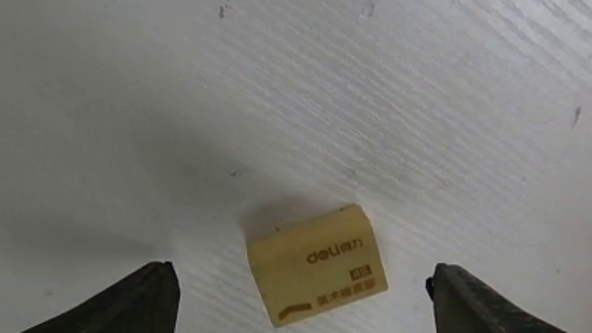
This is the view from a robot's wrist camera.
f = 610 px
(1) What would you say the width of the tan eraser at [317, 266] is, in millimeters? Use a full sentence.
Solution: The tan eraser at [317, 266] is approximately 32 millimeters in width.
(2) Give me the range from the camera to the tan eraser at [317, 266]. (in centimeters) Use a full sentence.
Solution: The z-distance from the camera to the tan eraser at [317, 266] is 15.5 centimeters.
